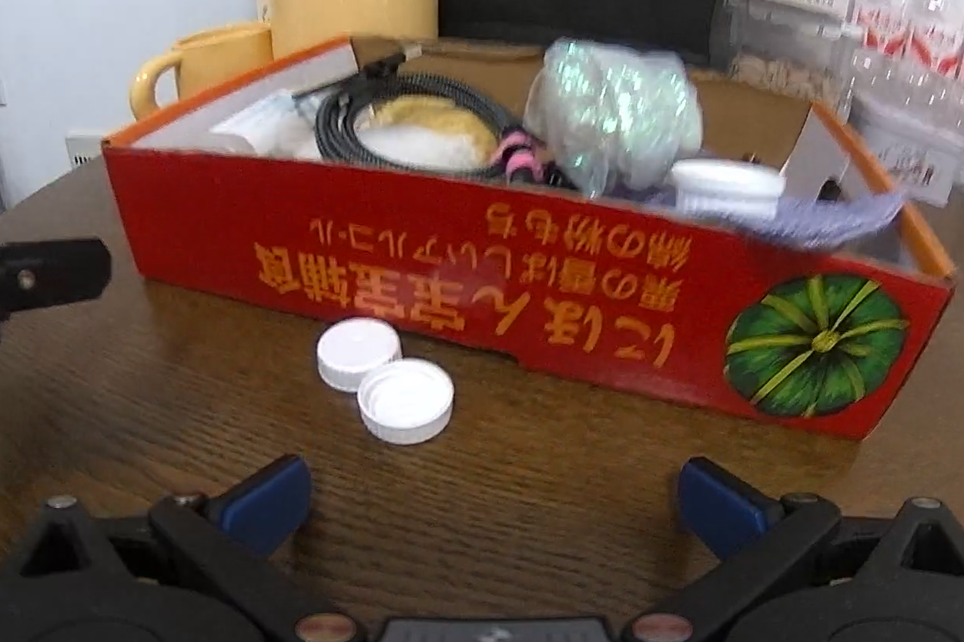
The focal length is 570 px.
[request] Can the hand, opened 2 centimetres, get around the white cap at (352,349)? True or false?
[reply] False
